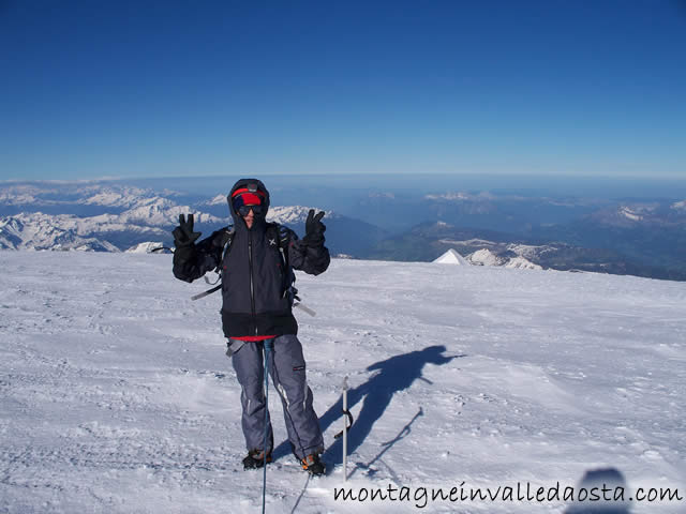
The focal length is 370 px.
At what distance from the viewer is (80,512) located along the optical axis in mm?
2992

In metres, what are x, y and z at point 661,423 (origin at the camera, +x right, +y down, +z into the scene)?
(4.14, 2.16, 4.75)

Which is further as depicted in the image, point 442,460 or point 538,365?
point 538,365

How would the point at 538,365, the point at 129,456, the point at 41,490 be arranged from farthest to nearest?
the point at 538,365 > the point at 129,456 > the point at 41,490

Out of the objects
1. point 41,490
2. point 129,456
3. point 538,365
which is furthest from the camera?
point 538,365

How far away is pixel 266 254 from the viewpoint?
3.65 meters

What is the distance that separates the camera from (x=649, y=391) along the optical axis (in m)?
5.91

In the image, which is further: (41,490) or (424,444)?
(424,444)

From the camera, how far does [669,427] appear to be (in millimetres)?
4621

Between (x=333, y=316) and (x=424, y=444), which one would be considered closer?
(x=424, y=444)

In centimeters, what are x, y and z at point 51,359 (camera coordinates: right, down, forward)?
(-512, 180, 645)

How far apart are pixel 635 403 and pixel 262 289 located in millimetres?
5797

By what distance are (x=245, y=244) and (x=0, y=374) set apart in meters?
5.27

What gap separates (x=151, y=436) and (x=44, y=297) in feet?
30.3

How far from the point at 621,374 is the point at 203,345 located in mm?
8126

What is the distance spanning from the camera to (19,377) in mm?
5660

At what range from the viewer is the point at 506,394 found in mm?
5742

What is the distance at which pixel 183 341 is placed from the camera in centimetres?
793

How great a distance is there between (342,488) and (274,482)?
0.63m

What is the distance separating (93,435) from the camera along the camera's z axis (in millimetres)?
4227

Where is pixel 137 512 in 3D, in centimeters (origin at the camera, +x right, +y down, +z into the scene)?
(-170, 211, 303)

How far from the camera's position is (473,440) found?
4.30 meters

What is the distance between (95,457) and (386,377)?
416 cm
